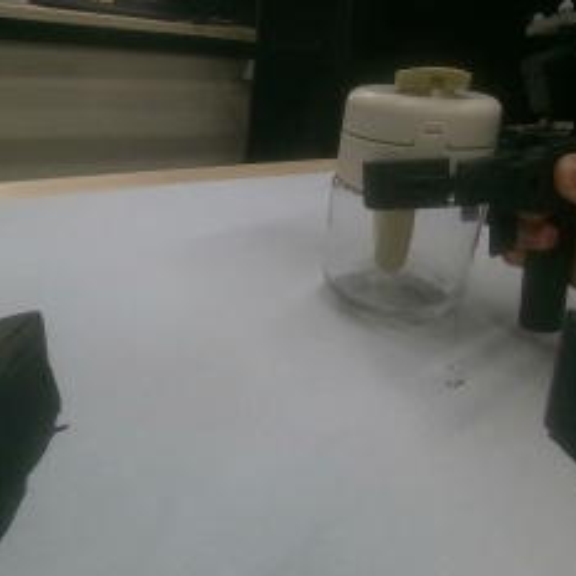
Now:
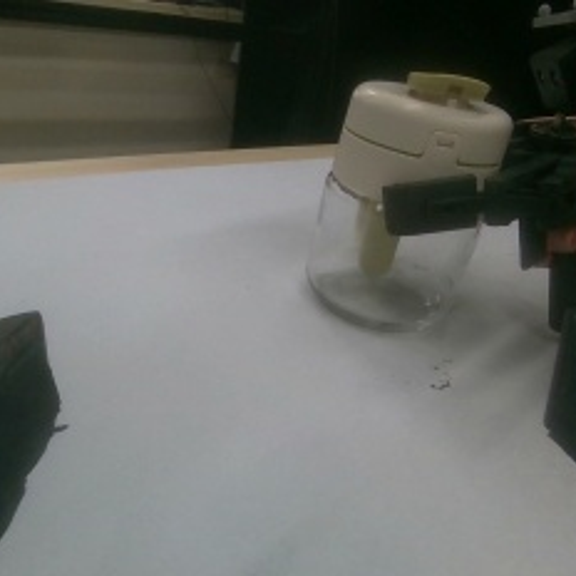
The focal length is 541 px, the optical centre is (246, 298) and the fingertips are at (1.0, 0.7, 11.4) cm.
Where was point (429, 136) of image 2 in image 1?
[418, 126]
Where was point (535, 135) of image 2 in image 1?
[518, 134]
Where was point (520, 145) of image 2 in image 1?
[507, 145]
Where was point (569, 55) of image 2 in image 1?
[552, 58]
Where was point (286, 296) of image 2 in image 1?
[299, 297]
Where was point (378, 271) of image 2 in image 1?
[394, 267]
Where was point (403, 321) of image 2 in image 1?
[417, 317]
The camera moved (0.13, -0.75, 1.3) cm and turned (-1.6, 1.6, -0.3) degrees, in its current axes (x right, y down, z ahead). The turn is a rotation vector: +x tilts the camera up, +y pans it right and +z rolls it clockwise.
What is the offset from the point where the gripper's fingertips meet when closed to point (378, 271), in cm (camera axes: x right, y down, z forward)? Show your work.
Match in image 1: (394, 267)
Lens distortion: small, but the parallax is too slight for a reliable depth
Estimated depth ≈ 27.0 cm
Right of the camera = (x − centre x) × depth ÷ focal length = (378 − 246) × 27.0 ÷ 541 = 6.6 cm
Down from the camera = (y − centre y) × depth ÷ focal length = (271 − 298) × 27.0 ÷ 541 = -1.3 cm
Offset = (right, down, depth) − fingertips = (6.6, -1.3, 27.0) − (1.0, 0.7, 11.4) = (5.6, -2.0, 15.6) cm
Between the fingers? no
